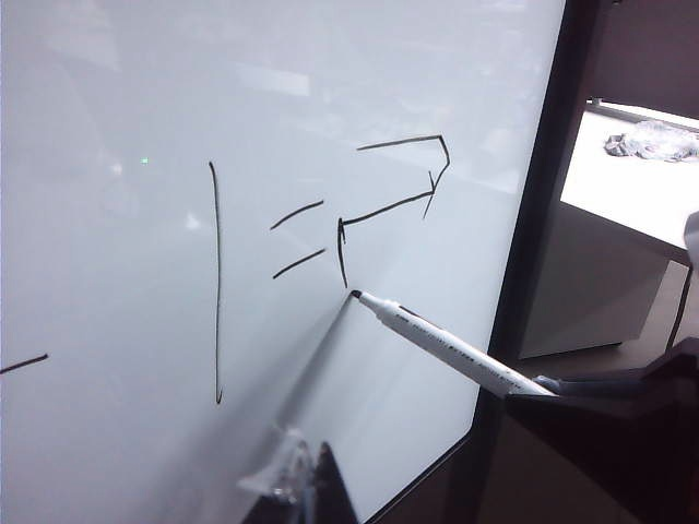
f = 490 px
Query: Estimate depth: the unfinished answer seen at x=387, y=207. Give it in centimetres.
Result: 29 cm
Query: What's the depth to point x=297, y=443 in centimetres?
Result: 32 cm
Query: Distance of point x=405, y=69 from the lens in centimetres?
Result: 25 cm
Query: how about point x=9, y=91, is it farther than 8.5 cm from the camera
Yes or no?
Result: Yes
